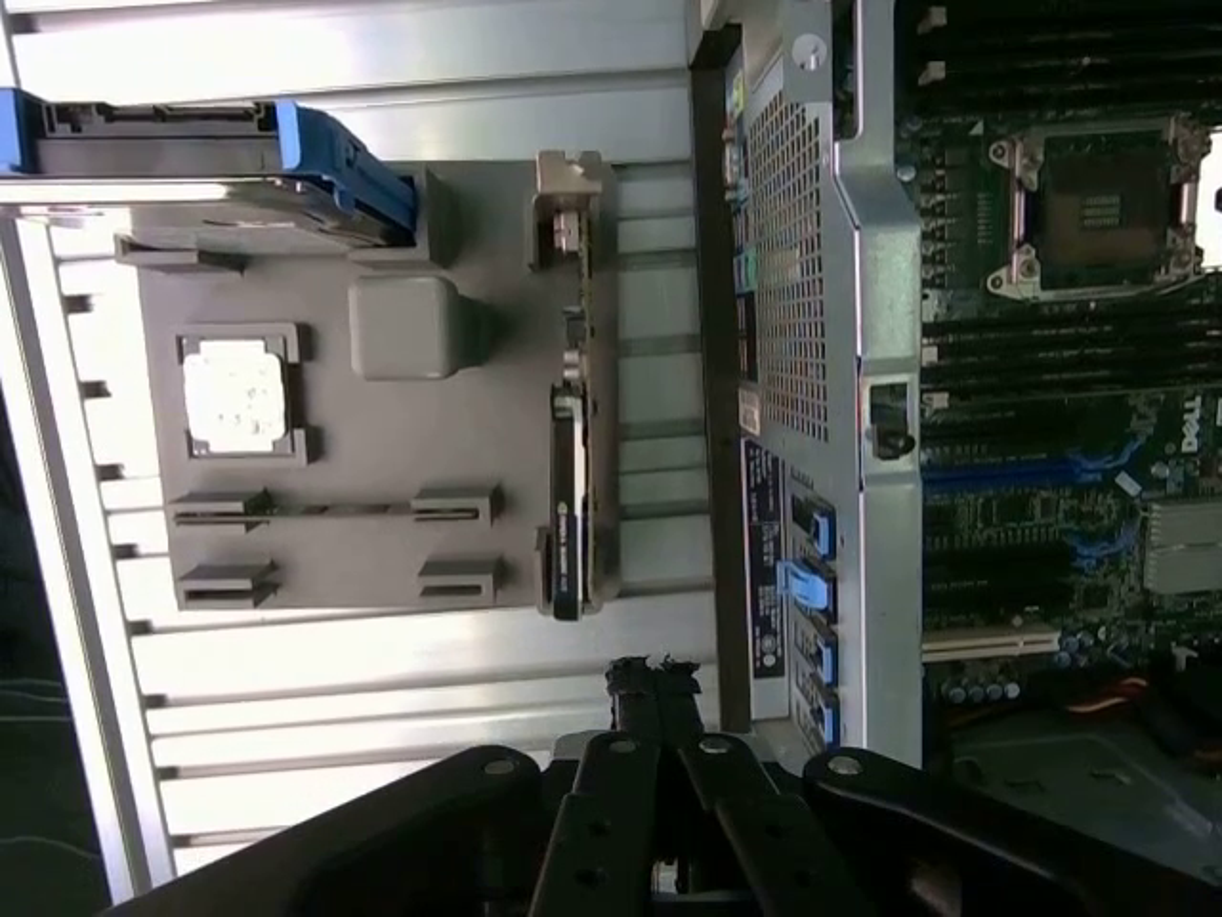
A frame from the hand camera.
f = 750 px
A card covers exactly one half of the image, right or left. Which half must it be if the part of the grey parts tray located at (396, 440) is hidden?
left
Splitting the image down the middle and listing items per half, on which half's list, left or right, does the CPU socket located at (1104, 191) appear?
right
